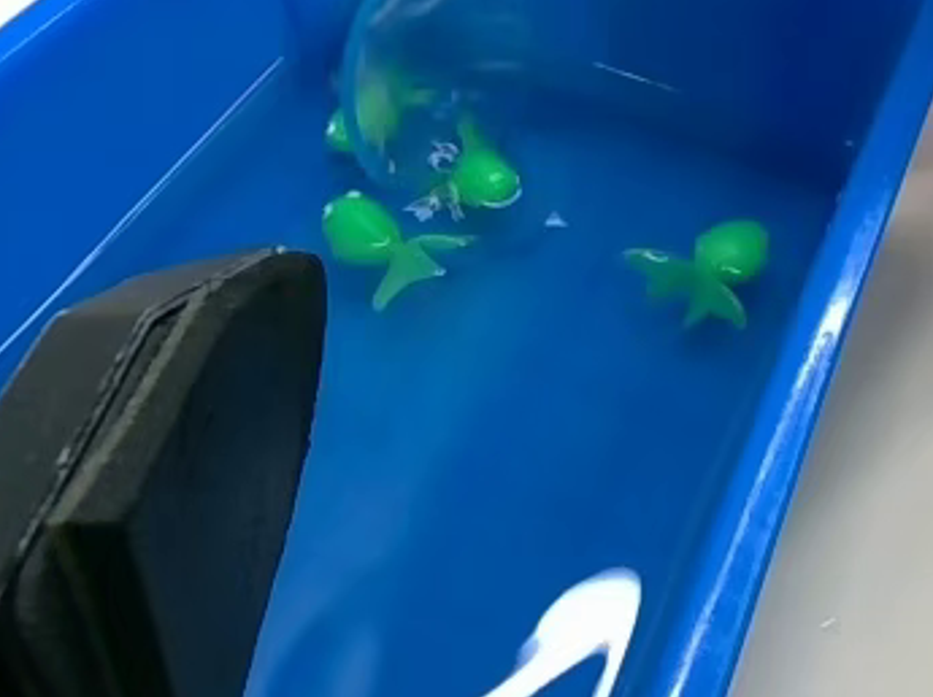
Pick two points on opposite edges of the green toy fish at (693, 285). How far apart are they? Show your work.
Actual span ~ 2.7 cm
Edges: (654, 297), (763, 265)
Span in the image = sqrt((763 - 654)**2 + (297 - 265)**2) = 114 px
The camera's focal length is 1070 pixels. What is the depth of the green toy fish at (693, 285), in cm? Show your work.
Distance from the camera = focal length * actual span / span in the image = 1070 * 2.7 / 114 = 25.3 cm
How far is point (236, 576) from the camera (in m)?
0.074
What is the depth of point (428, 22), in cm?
27.5
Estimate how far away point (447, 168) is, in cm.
27.1
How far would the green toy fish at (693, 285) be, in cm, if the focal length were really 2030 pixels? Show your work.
Distance from the camera = focal length * actual span / span in the image = 2030 * 2.7 / 114 = 48.1 cm
